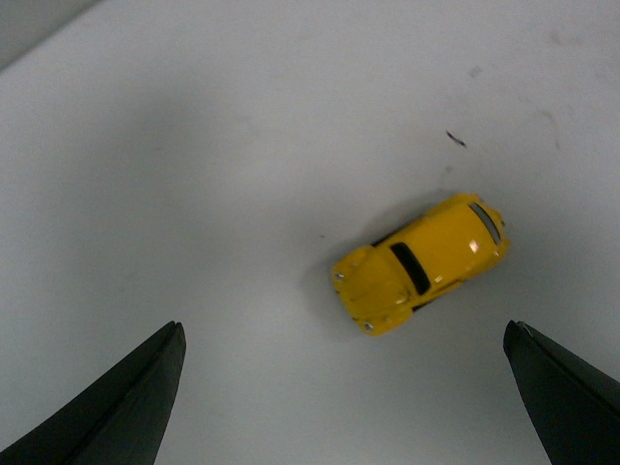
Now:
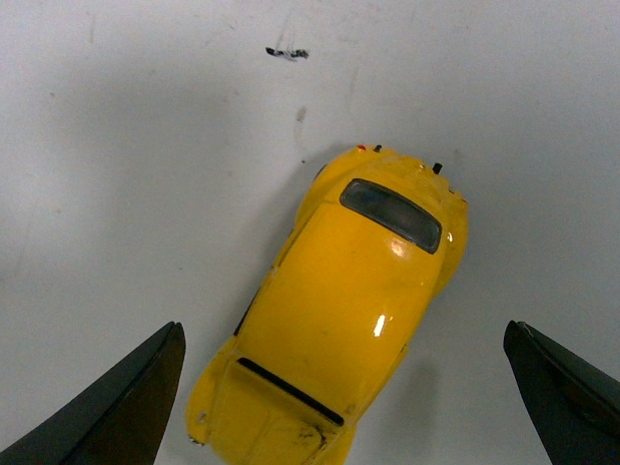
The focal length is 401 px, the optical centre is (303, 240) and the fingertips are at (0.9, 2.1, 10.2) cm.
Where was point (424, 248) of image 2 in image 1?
[494, 240]
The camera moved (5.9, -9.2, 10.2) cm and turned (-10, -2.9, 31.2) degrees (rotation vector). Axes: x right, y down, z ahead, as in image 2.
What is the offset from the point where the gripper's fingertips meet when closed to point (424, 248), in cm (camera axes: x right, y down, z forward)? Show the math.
In image 1: (494, 240)
Lens distortion: small
Corrected for the turn = (494, 240) rotated by (10, 2.9, -31.2) degrees = (477, 60)
Parallax in y = 60 - 248 = -188 px
Pixels from centre = 60 - 240 = -180 px
Depth = (focal length × move down - pixels from centre × move ahead) / parallax = (401 × (-9.2) - (-180) × 10.2) / (-188) = (-3689.2 - (-1836)) / (-188) = -1853.2 / (-188) = 9.9 cm
Right of the camera = (x - centre x) × depth / focal length = (424 - 303) × 9.9 / 401 = 3.0 cm
Down from the camera = (y - centre y) × depth / focal length = (248 - 240) × 9.9 / 401 = 0.2 cm
Offset = (right, down, depth) - fingertips = (3.0, 0.2, 9.9) - (0.9, 2.1, 10.2) = (2.1, -1.9, -0.3) cm
Between the fingers? no
